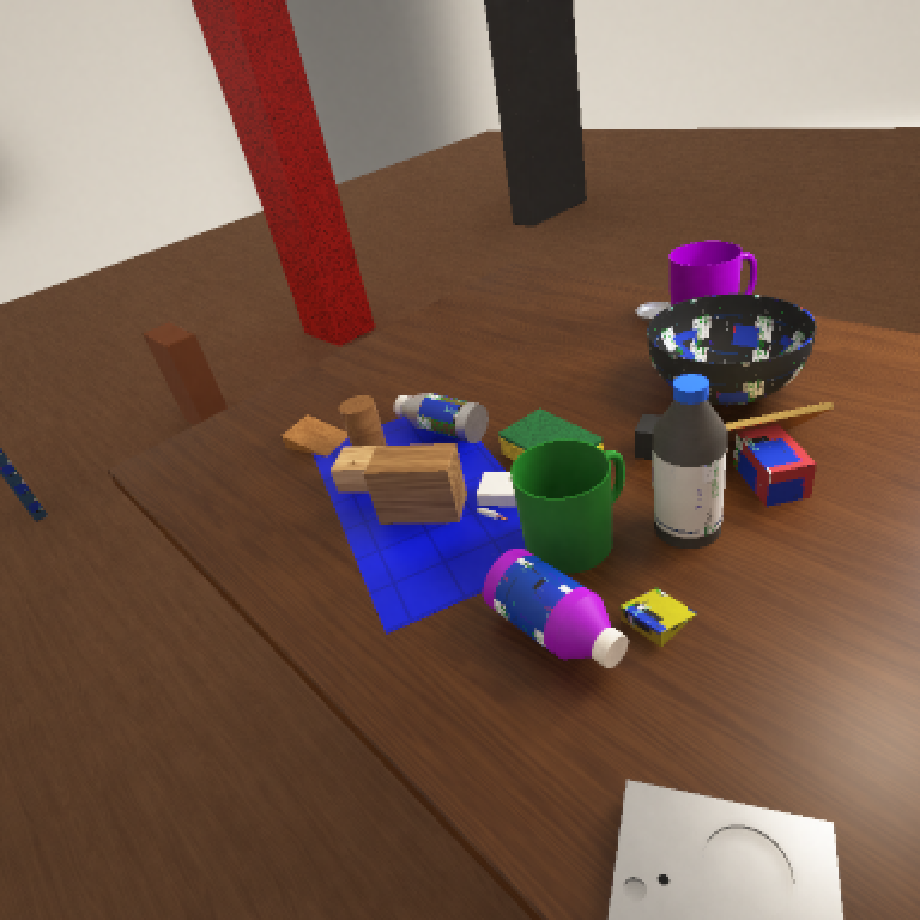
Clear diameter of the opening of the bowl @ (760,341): 19 centimetres
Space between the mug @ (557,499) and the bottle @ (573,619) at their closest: 2 centimetres
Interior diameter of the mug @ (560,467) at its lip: 9 centimetres
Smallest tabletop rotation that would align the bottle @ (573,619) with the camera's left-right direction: 50°
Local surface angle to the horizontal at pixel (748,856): 0°
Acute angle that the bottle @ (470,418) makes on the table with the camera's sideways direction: 37°
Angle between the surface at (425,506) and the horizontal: 90°
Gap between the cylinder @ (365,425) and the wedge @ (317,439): 3 centimetres
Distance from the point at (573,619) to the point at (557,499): 11 centimetres
